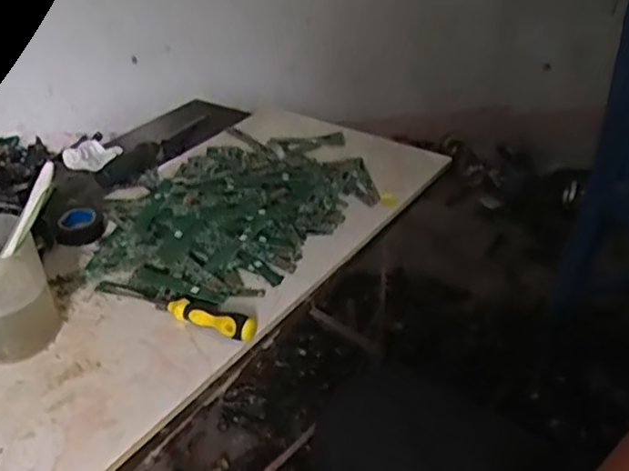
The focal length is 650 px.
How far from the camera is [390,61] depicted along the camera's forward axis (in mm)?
1335

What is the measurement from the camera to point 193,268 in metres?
0.610

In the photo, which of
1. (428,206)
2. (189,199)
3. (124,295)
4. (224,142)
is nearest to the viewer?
(124,295)

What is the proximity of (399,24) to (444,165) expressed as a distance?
621 mm

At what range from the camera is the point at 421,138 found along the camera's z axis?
4.672ft

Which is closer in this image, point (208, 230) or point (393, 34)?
point (208, 230)

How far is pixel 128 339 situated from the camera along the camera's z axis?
55.0 centimetres

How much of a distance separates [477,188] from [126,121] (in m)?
0.773

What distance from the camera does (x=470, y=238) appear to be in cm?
120.3

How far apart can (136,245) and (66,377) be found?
163 mm

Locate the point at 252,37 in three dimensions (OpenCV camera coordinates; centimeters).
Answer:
(-13.5, -43.2, 142.2)

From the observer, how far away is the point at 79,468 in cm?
44.6

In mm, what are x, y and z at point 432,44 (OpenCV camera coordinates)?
(225, -364, 1239)

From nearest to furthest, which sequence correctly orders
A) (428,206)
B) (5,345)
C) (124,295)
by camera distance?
(5,345) → (124,295) → (428,206)

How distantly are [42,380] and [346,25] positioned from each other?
101.5 centimetres

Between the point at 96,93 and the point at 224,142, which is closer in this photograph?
the point at 224,142

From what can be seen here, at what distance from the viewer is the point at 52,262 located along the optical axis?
0.632 m

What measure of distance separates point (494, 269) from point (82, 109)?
938 mm

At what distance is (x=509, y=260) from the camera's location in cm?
116.1

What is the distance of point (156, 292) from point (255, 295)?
0.090m

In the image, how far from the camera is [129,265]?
0.623 m

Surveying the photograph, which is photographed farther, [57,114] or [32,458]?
[57,114]

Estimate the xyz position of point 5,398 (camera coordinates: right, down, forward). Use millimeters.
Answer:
(-235, 124, 495)
